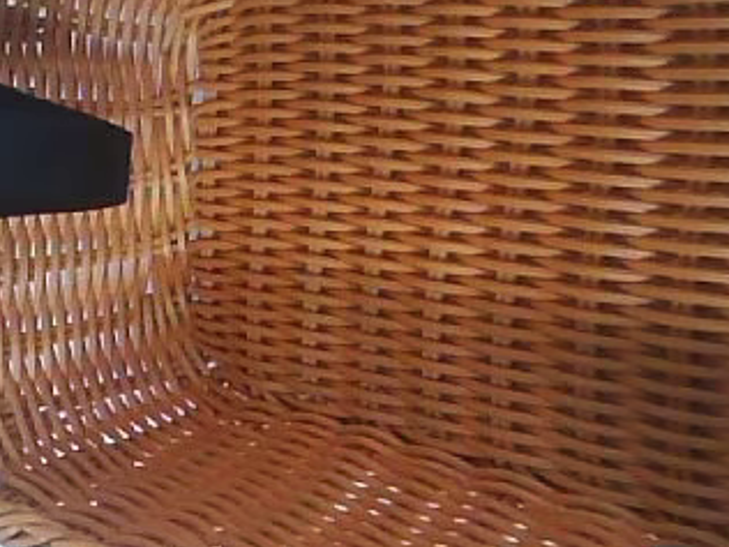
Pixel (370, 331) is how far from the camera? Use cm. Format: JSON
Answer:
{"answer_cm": 32.6}
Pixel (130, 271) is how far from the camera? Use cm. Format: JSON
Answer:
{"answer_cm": 36.4}
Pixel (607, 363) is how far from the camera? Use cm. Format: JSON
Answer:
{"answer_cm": 28.2}
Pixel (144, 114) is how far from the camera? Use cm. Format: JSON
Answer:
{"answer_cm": 36.0}
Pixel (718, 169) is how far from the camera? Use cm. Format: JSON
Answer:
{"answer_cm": 26.5}
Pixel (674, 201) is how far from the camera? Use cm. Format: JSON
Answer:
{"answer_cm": 27.1}
